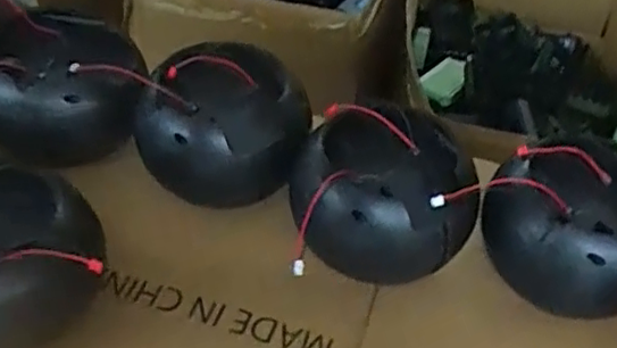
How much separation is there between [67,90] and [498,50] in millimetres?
883

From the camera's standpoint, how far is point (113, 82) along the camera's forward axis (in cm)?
53.5

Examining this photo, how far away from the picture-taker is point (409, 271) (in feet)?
1.657

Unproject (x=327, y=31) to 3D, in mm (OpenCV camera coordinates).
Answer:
(29, -216, 1080)

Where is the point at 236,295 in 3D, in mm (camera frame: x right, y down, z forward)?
(-50, 84, 507)

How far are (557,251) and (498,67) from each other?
2.655 feet

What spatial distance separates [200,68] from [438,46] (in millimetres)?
783

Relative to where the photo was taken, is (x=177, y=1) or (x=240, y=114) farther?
(x=177, y=1)

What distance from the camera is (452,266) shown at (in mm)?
502

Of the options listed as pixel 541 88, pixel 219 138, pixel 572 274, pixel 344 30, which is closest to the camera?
pixel 572 274

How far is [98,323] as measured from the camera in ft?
1.564

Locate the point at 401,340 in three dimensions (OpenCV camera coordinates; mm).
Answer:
(63, 112, 486)

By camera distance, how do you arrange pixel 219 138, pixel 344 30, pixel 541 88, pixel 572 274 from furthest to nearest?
pixel 541 88, pixel 344 30, pixel 219 138, pixel 572 274

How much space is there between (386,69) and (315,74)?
0.389 ft

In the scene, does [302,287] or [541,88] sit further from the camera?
[541,88]

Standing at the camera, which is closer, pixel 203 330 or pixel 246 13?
pixel 203 330

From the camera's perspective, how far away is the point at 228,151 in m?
0.526

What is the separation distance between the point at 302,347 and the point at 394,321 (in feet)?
0.214

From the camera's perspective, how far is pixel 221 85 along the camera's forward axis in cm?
55.0

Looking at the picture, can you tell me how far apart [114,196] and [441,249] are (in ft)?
0.847

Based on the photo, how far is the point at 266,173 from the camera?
547 millimetres

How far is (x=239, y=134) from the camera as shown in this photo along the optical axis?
529 millimetres

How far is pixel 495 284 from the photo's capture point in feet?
1.613
